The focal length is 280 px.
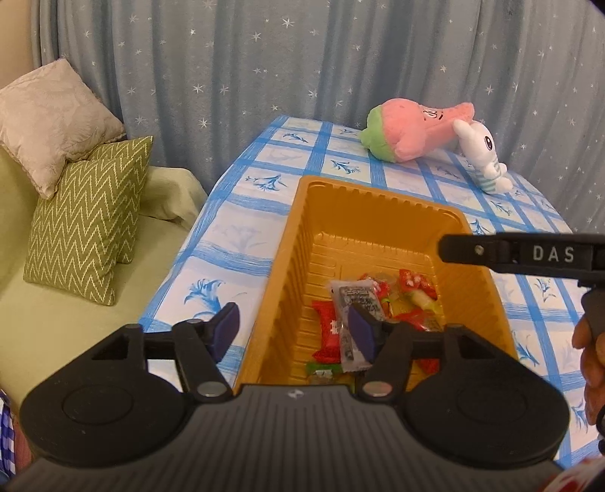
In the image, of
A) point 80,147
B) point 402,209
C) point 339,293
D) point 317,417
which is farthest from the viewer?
point 80,147

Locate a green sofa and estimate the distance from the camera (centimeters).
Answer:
[75,325], 52.4 centimeters

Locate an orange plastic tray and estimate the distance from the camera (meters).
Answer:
[292,241], 0.244 meters

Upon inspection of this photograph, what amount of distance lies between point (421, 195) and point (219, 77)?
64.4cm

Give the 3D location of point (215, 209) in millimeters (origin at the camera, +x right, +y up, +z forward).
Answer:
(-105, 39, 365)

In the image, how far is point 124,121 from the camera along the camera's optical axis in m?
0.80

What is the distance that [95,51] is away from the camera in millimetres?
641

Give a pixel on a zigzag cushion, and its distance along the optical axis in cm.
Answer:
(87, 219), 56.2 cm

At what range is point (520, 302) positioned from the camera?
29.0 cm

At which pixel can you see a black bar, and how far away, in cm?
[529,253], 11.0 cm

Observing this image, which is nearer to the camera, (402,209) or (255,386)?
(255,386)

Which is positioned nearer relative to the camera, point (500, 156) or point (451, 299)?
point (451, 299)

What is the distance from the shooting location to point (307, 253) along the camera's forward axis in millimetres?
301

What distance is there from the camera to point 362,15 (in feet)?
1.77

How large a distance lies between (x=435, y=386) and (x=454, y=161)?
0.73 metres

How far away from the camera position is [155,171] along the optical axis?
790 millimetres

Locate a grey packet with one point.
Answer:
[356, 298]

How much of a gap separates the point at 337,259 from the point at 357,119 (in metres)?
0.57

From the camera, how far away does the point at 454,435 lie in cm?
3.9

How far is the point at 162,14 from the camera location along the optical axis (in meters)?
0.59

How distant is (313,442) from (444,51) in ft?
2.59

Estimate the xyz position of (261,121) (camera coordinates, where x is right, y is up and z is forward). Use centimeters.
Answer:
(-10.0, 35.3, 79.2)

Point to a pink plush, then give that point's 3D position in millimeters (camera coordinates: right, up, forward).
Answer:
[413,128], at (224, 210, 472)
